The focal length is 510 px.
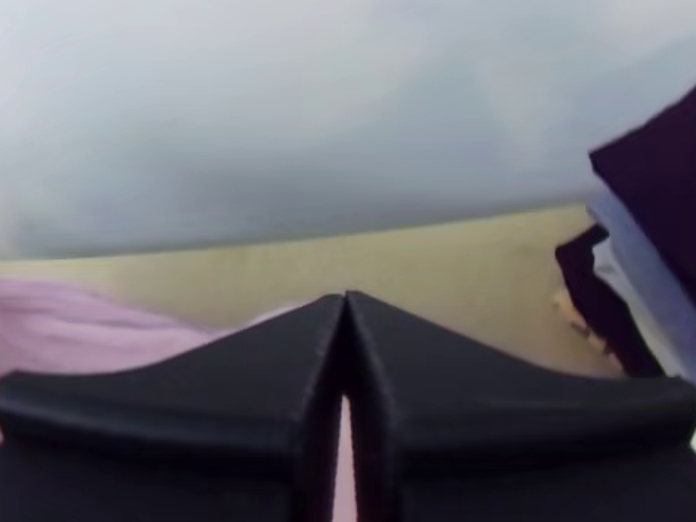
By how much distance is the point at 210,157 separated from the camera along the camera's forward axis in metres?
0.55

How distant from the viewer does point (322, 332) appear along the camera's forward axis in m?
0.08

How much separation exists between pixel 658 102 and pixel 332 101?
0.32m

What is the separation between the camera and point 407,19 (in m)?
0.37

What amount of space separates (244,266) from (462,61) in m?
0.30

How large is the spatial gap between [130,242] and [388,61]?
1.712 feet

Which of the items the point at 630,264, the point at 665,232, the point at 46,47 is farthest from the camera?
the point at 46,47

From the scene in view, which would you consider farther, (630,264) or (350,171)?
(350,171)

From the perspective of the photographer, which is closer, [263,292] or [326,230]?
[263,292]

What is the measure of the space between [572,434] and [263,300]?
1.567 ft

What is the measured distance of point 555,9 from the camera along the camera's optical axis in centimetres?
34.5

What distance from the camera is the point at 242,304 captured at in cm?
51.2

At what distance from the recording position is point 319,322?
0.264 ft

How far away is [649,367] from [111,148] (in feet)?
1.93

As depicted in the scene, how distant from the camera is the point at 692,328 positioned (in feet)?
0.81

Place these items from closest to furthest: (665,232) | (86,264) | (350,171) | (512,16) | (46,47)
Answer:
(665,232), (512,16), (46,47), (350,171), (86,264)

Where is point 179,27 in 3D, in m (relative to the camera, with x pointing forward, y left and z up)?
(0.394, 0.151, 0.201)

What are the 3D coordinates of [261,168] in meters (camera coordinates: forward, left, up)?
(0.563, 0.098, 0.103)

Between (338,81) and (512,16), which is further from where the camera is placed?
(338,81)

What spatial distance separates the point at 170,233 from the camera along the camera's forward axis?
2.323 ft

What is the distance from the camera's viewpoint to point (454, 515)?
3.8cm

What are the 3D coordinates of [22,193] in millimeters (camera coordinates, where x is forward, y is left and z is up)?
(660, 500, 83)

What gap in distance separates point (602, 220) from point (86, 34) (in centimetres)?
46.6
